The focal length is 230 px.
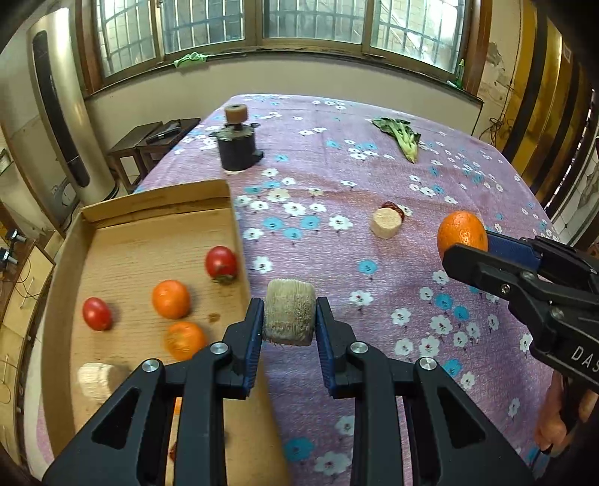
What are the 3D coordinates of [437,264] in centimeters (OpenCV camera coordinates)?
(16.9, 2.2, 22.2)

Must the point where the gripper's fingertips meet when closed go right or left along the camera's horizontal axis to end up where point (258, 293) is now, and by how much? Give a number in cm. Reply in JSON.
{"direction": "left", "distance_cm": 2.7}

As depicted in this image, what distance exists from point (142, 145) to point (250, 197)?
1.171 m

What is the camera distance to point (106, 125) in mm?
1203

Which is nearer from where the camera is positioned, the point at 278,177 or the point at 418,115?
the point at 278,177

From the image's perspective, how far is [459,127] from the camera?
0.998 metres

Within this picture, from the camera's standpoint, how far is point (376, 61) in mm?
858

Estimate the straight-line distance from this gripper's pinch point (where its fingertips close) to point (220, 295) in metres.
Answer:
0.089

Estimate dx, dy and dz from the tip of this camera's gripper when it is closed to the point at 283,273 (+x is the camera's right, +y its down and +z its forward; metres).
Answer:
(-0.005, -0.008, 0.086)

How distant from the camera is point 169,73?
97.1cm

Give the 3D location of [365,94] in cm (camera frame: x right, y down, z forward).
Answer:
(41.9, -82.5, 101.4)

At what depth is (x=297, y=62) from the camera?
931mm

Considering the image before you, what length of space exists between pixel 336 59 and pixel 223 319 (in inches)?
50.57

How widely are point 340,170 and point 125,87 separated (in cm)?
167.1

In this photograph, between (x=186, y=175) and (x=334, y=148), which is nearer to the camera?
(x=186, y=175)

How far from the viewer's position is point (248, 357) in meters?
0.075

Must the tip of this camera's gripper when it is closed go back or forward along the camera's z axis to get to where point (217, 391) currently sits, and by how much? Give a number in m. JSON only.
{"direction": "back", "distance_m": 0.069}

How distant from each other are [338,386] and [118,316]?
0.205m

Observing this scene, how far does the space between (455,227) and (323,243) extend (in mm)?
150

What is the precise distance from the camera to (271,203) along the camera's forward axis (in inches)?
10.96

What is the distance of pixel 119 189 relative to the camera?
59.36 inches

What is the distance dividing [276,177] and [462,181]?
354mm

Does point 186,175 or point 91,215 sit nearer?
point 91,215

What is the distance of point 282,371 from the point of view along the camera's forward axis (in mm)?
161

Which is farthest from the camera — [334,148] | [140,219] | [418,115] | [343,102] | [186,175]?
[418,115]

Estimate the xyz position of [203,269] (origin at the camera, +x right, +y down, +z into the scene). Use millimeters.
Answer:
(-81, 23, 210)

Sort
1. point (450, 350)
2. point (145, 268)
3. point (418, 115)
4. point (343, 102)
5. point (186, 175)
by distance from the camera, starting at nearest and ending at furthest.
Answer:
point (450, 350) < point (145, 268) < point (186, 175) < point (343, 102) < point (418, 115)
